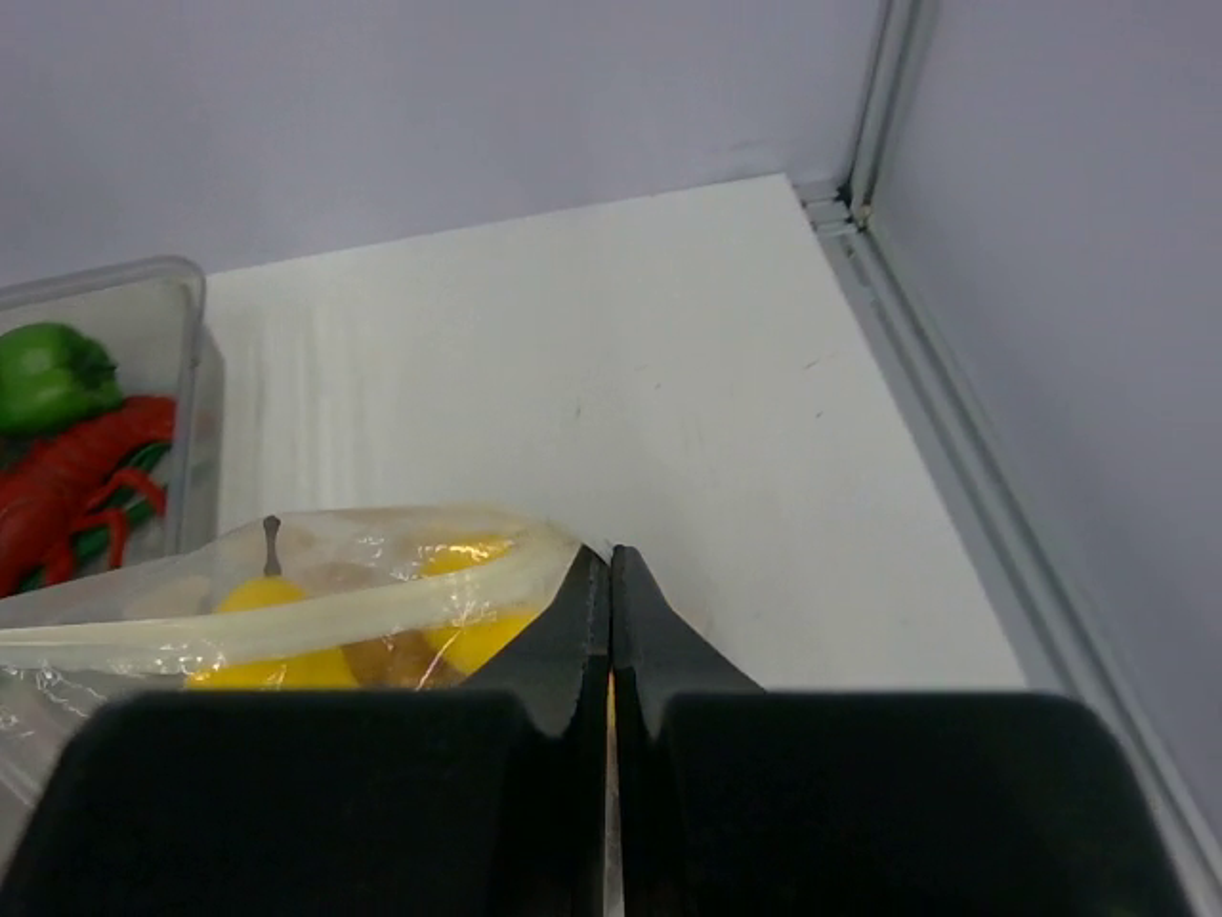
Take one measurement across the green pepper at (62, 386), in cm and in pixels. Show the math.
Actual size ≈ 7.3 cm
Edges: (62, 323), (62, 430)
Size in pixels = 430 - 323 = 107 px
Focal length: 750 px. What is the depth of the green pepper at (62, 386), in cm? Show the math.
Depth = focal length * actual size / size in pixels = 750 * 7.3 / 107 = 51.2 cm
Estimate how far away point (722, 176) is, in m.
0.660
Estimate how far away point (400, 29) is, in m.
0.512
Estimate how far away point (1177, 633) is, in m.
0.406
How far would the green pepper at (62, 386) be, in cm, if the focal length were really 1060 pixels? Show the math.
Depth = focal length * actual size / size in pixels = 1060 * 7.3 / 107 = 72.3 cm
